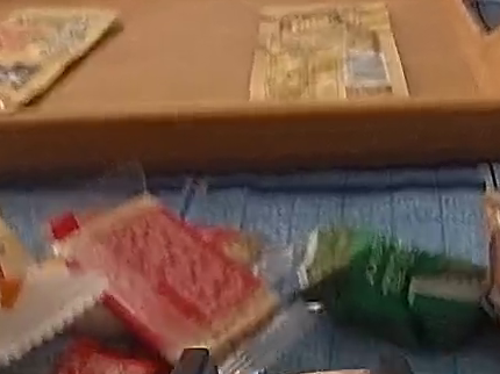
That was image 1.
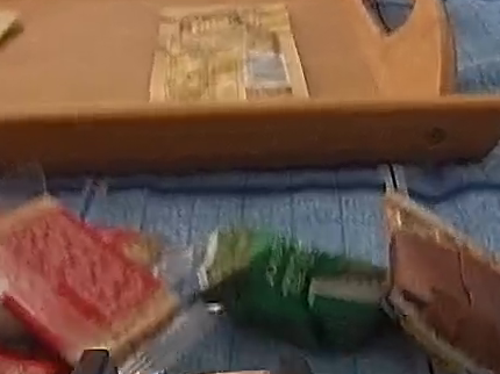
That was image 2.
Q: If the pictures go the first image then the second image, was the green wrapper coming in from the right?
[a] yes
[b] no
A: a
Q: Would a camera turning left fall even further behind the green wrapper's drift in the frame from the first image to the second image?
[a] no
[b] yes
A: a
